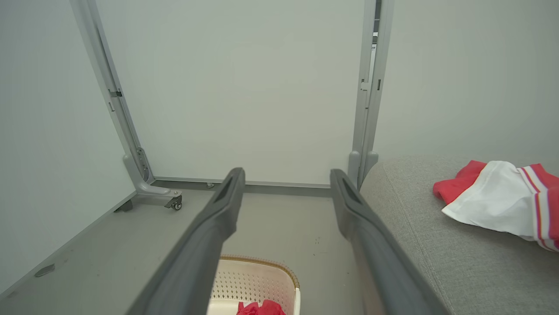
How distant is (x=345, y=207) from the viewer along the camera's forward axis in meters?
0.085

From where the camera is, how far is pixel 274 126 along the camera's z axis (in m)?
0.855

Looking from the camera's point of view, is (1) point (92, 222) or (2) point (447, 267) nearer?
(2) point (447, 267)

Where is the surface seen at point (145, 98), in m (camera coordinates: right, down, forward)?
(-0.568, -0.245, 0.899)

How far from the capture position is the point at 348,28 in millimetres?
677

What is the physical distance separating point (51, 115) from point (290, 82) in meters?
0.773

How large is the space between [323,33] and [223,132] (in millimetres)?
532

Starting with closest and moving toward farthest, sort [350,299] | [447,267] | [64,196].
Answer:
[447,267]
[350,299]
[64,196]

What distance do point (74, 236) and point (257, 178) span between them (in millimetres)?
689

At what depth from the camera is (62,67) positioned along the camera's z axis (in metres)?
0.649

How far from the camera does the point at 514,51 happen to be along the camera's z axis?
0.610m

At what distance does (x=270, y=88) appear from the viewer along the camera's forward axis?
0.795m

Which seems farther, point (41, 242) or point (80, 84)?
point (80, 84)

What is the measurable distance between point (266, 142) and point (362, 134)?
0.378m

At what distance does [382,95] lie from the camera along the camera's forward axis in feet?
2.425

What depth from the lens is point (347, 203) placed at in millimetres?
85

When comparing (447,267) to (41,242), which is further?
(41,242)

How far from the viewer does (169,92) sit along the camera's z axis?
87.0cm

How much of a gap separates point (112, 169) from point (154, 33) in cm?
55.2

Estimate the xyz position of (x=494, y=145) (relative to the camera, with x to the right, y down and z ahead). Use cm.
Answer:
(77.3, -3.7, 73.3)

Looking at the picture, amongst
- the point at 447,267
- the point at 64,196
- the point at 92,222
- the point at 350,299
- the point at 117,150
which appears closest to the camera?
the point at 447,267

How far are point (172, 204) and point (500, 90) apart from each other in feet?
4.202

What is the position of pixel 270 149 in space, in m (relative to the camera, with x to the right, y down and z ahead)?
(-0.034, -0.028, 0.899)
